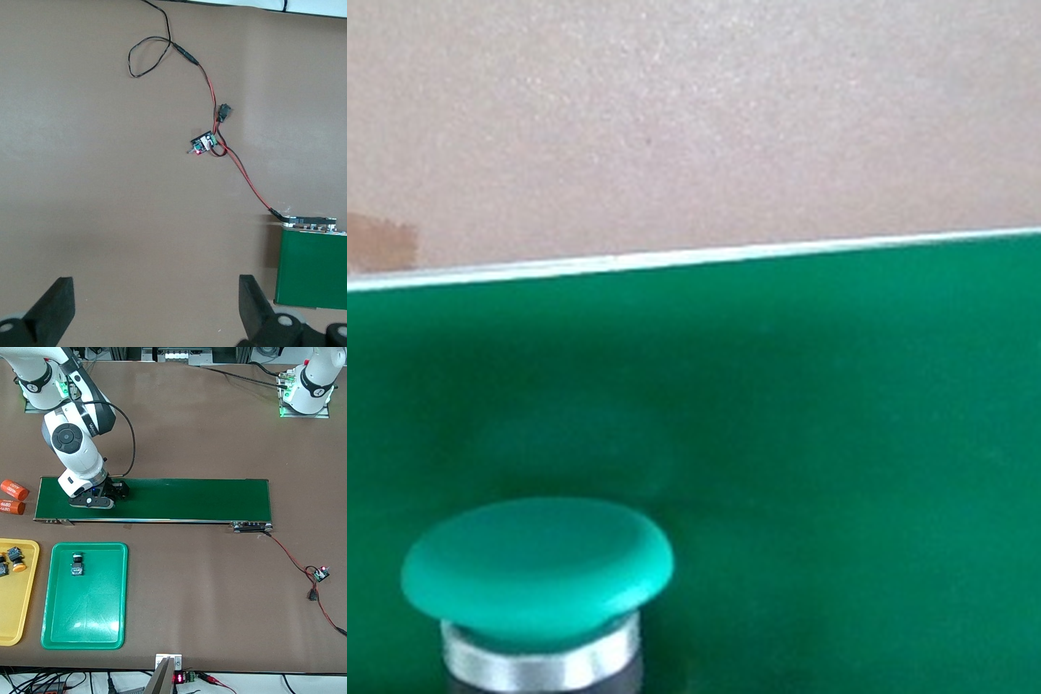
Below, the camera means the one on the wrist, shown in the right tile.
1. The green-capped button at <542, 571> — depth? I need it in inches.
It's 5.7 in away.
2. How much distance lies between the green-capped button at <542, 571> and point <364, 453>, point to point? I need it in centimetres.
Best guess: 4.0 cm.
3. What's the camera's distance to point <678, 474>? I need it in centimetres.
Looks like 16.6 cm.
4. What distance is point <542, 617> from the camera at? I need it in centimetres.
Roughly 13.7 cm from the viewpoint.
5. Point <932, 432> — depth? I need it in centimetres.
Its depth is about 16.6 cm.
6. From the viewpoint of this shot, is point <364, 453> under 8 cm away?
No
